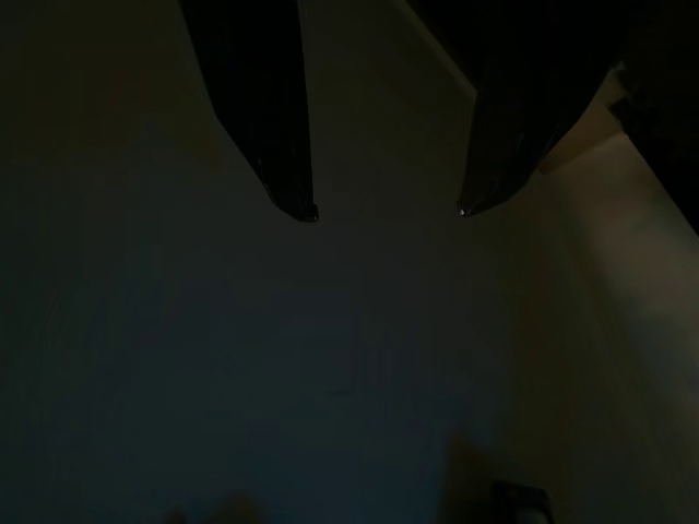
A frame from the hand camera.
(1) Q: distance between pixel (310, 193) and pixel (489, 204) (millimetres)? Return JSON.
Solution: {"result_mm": 40}
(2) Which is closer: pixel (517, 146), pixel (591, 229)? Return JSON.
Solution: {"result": "pixel (517, 146)"}
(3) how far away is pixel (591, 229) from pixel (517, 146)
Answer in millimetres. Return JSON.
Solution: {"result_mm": 876}
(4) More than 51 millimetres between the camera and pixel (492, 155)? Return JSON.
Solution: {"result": true}
